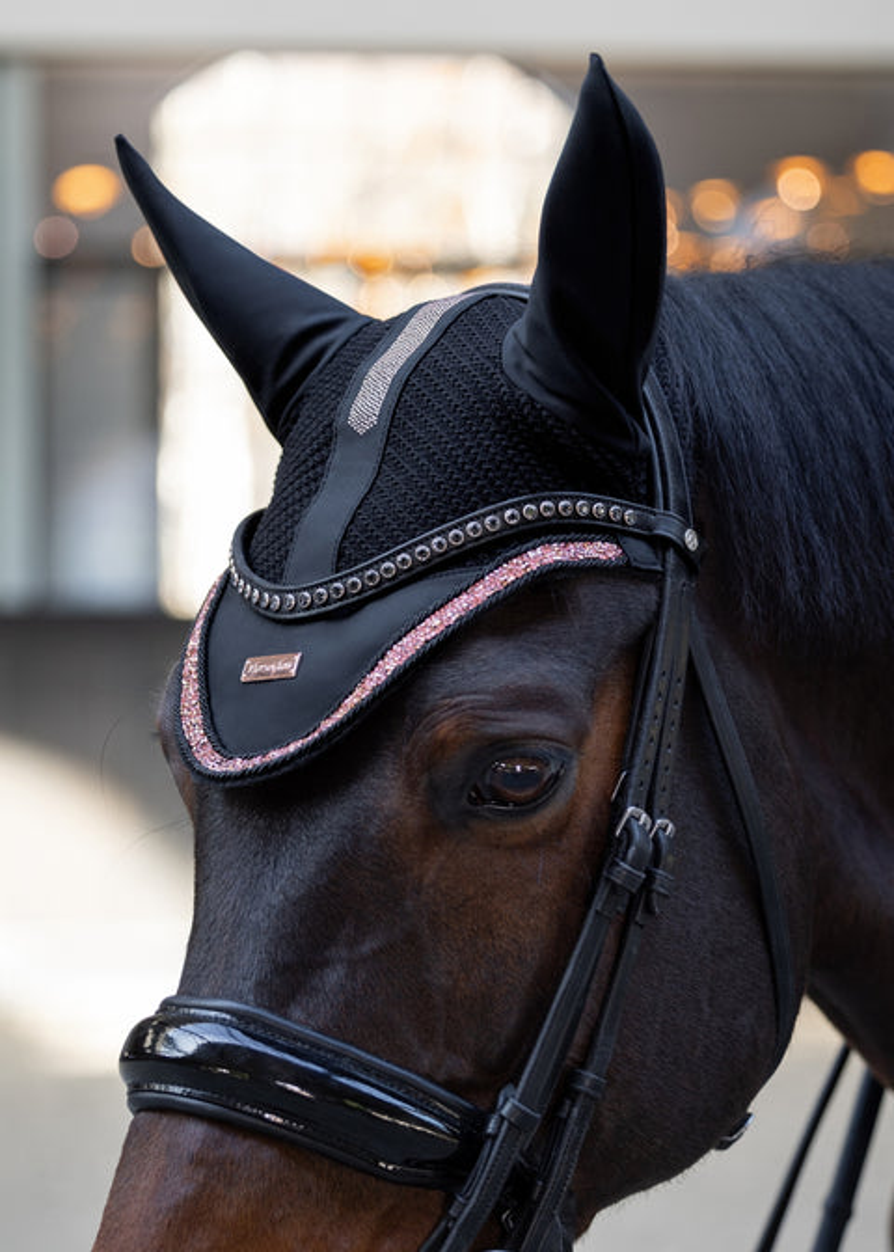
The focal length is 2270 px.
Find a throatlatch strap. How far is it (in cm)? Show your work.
Position in the image: (753, 835)
Edge pixels: (693, 619), (775, 1066)
Size in pixels = sqrt((775 - 693)**2 + (1066 - 619)**2) = 454 px
True size ~ 23.7 cm
Distance from the camera = focal length * true size / size in pixels = 2270 * 23.7 / 454 = 118.5 cm
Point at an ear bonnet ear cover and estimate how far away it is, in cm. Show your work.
Position in the image: (406, 464)
Edge pixels: (194, 766), (641, 123)
Size in pixels = sqrt((641 - 194)**2 + (766 - 123)**2) = 783 px
True size ~ 39.8 cm
Distance from the camera = focal length * true size / size in pixels = 2270 * 39.8 / 783 = 115.4 cm
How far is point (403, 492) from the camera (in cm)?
115.1
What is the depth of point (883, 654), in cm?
126.9
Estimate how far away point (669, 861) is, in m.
1.147
